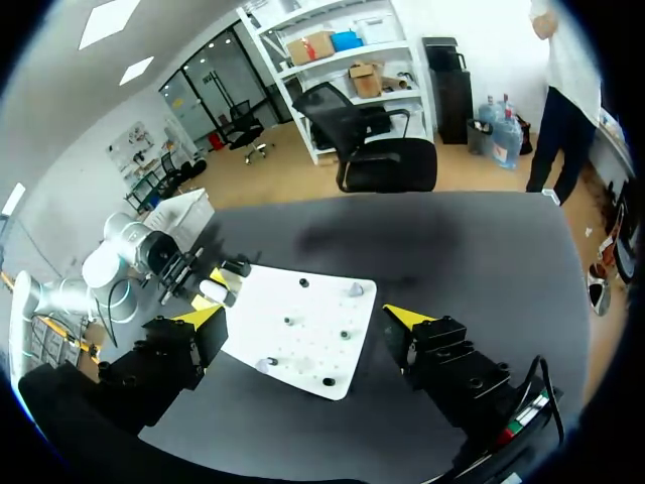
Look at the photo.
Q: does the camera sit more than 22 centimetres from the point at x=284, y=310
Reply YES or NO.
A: YES.
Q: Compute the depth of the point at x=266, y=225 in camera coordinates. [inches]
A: Roughly 17.7 inches.
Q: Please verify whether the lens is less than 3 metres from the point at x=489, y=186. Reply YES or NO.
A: YES.
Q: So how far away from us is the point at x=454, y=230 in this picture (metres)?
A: I'd say 0.271 metres.
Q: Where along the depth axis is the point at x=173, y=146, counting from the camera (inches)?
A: 142.2 inches.
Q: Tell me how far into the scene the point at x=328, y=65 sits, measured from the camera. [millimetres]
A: Approximately 1501 millimetres.
